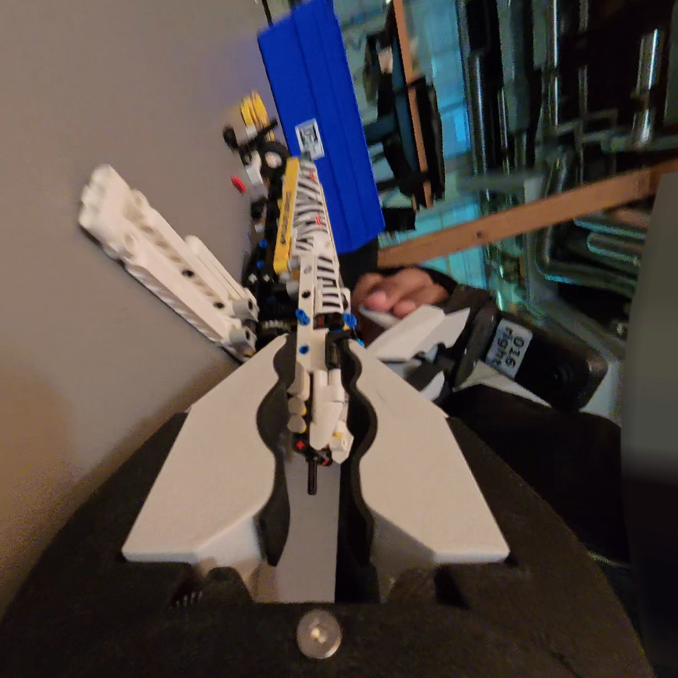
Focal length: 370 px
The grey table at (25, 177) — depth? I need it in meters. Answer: Approx. 0.098 meters
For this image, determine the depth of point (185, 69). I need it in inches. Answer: Approx. 9.3 inches
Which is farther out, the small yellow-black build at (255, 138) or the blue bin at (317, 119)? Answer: The blue bin
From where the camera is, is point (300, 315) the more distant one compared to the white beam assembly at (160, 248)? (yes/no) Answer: Yes
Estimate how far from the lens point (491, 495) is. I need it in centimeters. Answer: Approx. 7.3 centimeters
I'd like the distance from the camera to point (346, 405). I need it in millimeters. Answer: Approx. 185 millimeters
